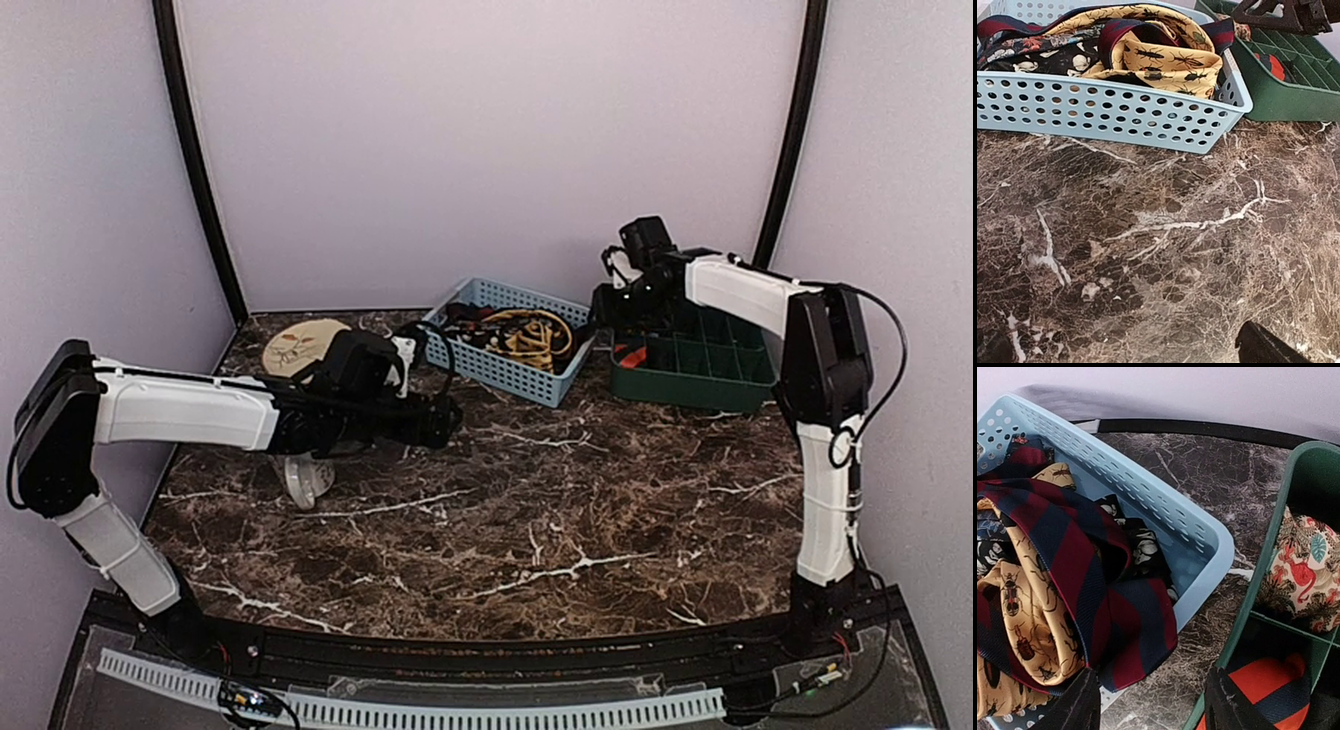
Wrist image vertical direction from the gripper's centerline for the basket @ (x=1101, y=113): Up
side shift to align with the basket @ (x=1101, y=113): 1.9 centimeters to the left
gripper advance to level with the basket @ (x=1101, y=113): 19.2 centimeters
